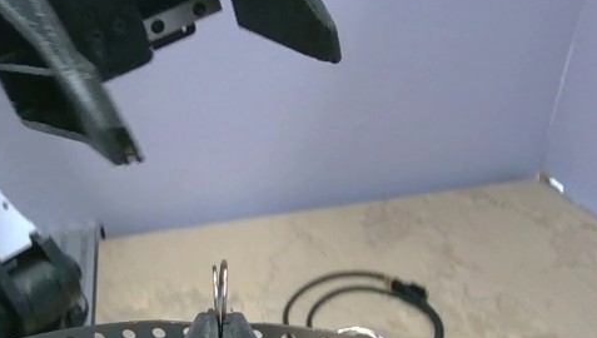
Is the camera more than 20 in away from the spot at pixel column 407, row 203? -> Yes.
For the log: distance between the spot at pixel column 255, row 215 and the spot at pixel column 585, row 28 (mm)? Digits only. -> 560
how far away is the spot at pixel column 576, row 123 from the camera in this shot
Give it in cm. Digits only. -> 90.0
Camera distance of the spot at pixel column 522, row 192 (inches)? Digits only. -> 35.6
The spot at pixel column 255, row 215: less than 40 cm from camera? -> No.
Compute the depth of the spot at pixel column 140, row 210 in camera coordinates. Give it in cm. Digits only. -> 79.1
